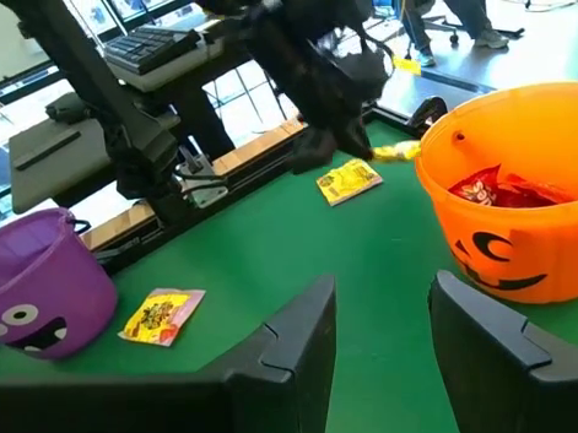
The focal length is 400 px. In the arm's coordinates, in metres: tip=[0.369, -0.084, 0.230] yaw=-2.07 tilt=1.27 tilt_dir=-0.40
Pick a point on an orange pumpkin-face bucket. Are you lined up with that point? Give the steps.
Orange pumpkin-face bucket: pixel (540, 255)
Going straight down, the gripper lands: below the image
Error right in the image ≈ 0.086 m
Error up in the image ≈ 0.133 m
Image right, in the arm's axes = (cos(yaw), sin(yaw)) = (cos(-2.07), sin(-2.07)) = (-0.479, -0.878)
Image up, in the arm's axes = (-sin(yaw), cos(yaw)) = (0.878, -0.479)
Move = error right × image right + error up × image up = 0.086 × (-0.479, -0.878) + 0.133 × (0.878, -0.479) = (0.076, -0.139) m
Goal = tip + move = (0.369, -0.084) + (0.076, -0.139) = (0.445, -0.223) m
Length of the move = √(0.076² + (-0.139)²) = 0.158 m
Lined up (within 0.02 m)? 0.158 ≥ 0.02, so no
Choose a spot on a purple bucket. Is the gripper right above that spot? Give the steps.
Purple bucket: pixel (32, 290)
Going straight down, the gripper lands: below the image
Error right in the image ≈ -0.386 m
Error up in the image ≈ 0.194 m
Image right, in the arm's axes = (cos(yaw), sin(yaw)) = (cos(-2.07), sin(-2.07)) = (-0.479, -0.878)
Image up, in the arm's axes = (-sin(yaw), cos(yaw)) = (0.878, -0.479)
Move = error right × image right + error up × image up = -0.386 × (-0.479, -0.878) + 0.194 × (0.878, -0.479) = (0.355, 0.246) m
Goal = tip + move = (0.369, -0.084) + (0.355, 0.246) = (0.724, 0.162) m
Length of the move = √(0.355² + 0.246²) = 0.432 m
Lined up (within 0.02 m)? 0.432 ≥ 0.02, so no
